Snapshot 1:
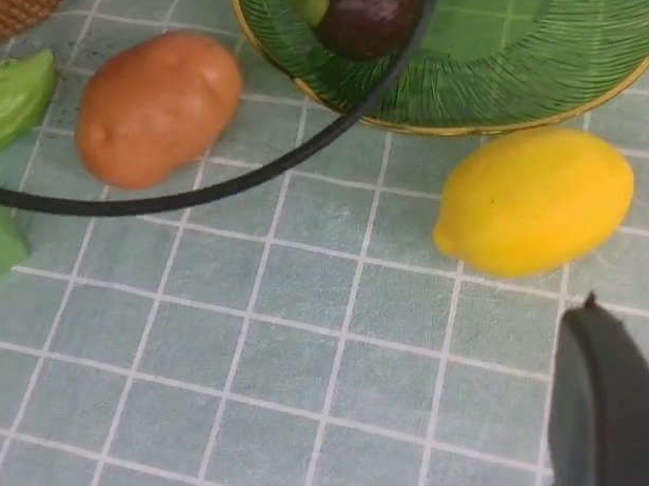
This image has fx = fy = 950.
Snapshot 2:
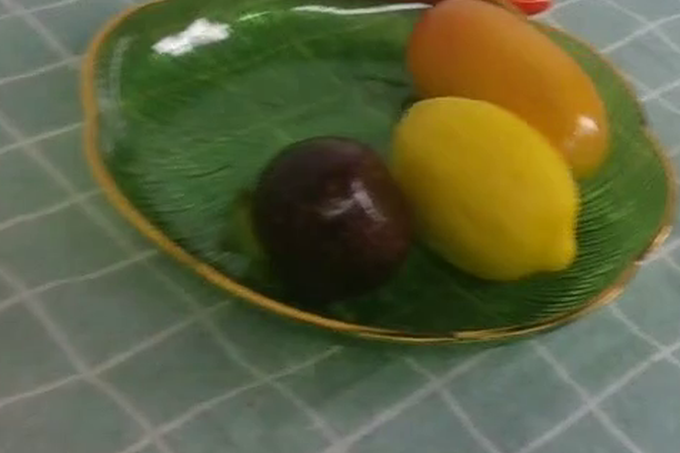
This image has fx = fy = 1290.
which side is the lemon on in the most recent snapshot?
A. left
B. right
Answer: B. right
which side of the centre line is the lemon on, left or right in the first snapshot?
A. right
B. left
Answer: A. right
